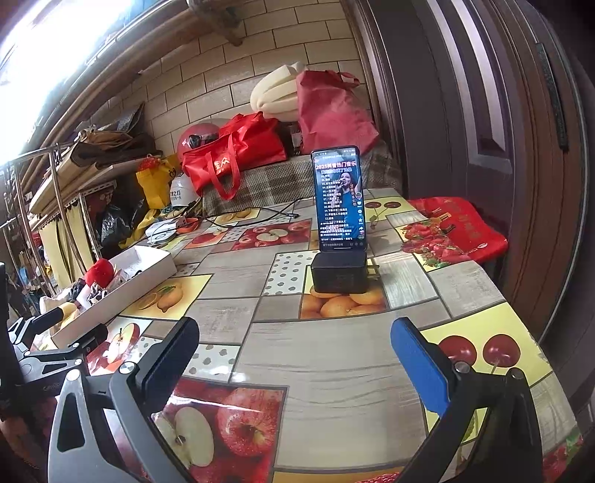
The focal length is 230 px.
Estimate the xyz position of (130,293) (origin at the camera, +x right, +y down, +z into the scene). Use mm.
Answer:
(-287, 73, 322)

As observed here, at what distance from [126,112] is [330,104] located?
120.6 centimetres

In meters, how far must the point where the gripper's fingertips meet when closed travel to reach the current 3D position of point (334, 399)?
0.082

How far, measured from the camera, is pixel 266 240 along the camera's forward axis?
0.465 metres

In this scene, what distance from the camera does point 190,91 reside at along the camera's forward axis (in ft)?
3.057

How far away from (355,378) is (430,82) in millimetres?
844

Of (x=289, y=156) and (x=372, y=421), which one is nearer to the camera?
(x=372, y=421)

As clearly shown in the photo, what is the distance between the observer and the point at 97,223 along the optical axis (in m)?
0.925

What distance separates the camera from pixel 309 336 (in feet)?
0.710

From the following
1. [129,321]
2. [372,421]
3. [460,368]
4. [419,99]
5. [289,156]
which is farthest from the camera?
[289,156]

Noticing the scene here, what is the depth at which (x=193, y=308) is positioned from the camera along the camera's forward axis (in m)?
0.292

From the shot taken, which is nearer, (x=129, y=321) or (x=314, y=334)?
(x=314, y=334)

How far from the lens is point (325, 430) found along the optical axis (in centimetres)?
12.3

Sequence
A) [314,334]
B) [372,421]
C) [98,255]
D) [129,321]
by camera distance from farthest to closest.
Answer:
[98,255]
[129,321]
[314,334]
[372,421]

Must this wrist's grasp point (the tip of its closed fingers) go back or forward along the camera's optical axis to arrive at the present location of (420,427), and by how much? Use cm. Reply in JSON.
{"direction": "back", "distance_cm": 2.6}

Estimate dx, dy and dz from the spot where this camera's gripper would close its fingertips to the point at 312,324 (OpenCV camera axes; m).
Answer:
(0.017, 0.039, 0.103)

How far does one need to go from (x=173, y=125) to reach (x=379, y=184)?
3.741 feet

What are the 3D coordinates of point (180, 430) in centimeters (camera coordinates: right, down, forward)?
(-9.5, 14.7, 12.9)

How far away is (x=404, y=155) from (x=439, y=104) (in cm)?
24.0

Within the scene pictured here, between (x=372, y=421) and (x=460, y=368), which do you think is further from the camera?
(x=372, y=421)

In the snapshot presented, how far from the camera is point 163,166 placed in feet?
3.095

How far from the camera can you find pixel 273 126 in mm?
766

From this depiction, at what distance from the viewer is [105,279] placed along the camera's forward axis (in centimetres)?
31.4

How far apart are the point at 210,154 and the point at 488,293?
88.7cm

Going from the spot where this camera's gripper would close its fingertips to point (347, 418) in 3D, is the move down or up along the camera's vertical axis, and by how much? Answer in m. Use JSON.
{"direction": "down", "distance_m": 0.082}

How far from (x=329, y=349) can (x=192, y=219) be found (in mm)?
674

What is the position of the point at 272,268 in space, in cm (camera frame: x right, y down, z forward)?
(-3.4, 2.5, 35.8)
